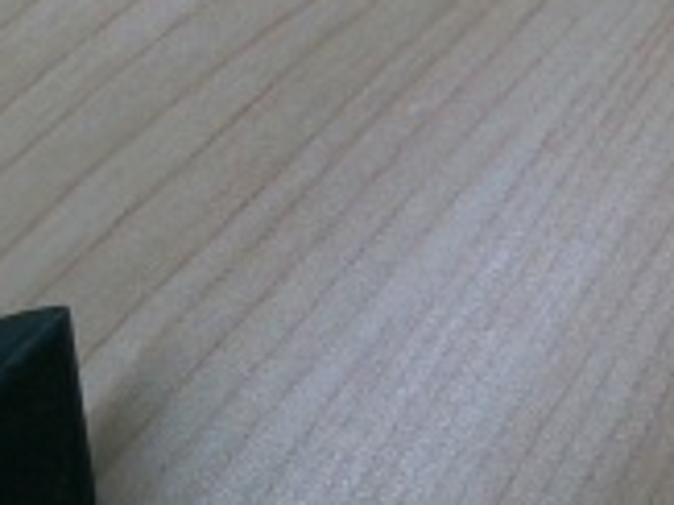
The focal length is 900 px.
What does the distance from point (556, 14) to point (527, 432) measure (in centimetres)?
6.0

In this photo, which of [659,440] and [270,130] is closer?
[659,440]

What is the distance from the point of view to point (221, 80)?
0.12 metres

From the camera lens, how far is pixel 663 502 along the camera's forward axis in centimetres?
9.1

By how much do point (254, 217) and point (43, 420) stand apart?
0.04 metres

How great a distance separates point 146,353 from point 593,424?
51 millimetres

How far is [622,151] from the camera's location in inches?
4.41

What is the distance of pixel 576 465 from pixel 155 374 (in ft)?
0.16

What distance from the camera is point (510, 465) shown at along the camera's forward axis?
95mm

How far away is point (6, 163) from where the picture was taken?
12.0 centimetres

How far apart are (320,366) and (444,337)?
0.048 feet

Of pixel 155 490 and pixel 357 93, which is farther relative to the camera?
pixel 357 93

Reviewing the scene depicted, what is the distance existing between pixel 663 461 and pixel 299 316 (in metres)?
0.04

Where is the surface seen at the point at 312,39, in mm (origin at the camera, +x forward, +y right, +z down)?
(125, -3, -29)

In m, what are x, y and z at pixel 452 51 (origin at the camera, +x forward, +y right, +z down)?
(0.122, 0.016, -0.027)

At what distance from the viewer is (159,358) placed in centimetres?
10.5

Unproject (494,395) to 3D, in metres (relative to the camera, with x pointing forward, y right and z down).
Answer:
(0.099, 0.018, 0.016)

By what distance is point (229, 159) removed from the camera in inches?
4.61

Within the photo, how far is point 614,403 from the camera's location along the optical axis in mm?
97

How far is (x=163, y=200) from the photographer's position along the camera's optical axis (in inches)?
4.52

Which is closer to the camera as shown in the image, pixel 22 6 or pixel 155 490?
pixel 155 490
